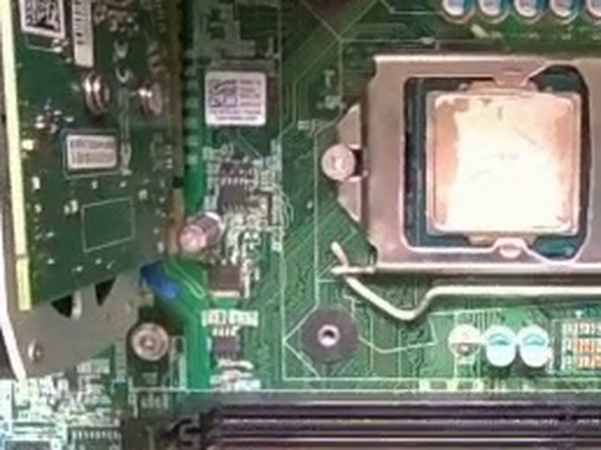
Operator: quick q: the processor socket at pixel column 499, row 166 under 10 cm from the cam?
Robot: no
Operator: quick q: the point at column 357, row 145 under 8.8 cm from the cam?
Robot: no
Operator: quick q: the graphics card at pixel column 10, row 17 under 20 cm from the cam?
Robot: yes
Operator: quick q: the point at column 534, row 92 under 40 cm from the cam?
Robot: yes
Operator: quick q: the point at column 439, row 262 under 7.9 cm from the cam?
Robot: no
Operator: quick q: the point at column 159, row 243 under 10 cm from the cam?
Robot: no
